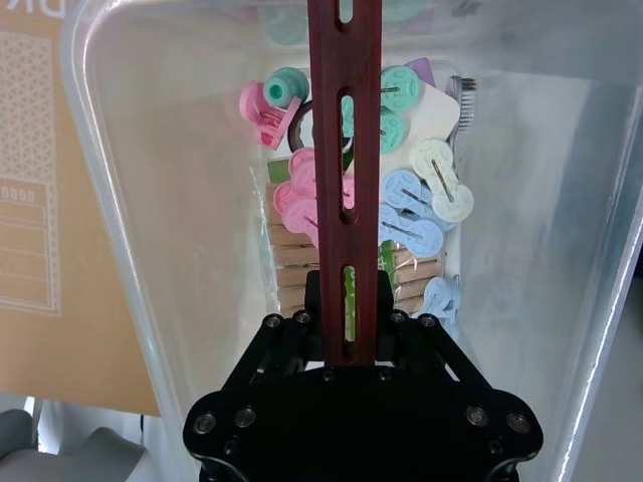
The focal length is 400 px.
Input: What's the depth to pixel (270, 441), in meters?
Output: 0.102 meters from the camera.
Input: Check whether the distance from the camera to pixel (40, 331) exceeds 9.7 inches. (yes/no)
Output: yes
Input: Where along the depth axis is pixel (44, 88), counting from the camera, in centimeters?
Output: Looks like 41.7 centimeters.
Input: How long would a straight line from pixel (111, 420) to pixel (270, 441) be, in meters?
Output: It comes to 0.729 meters.
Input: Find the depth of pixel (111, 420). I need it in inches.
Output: It's about 26.9 inches away.
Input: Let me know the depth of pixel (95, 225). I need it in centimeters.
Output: 45.9 centimeters.
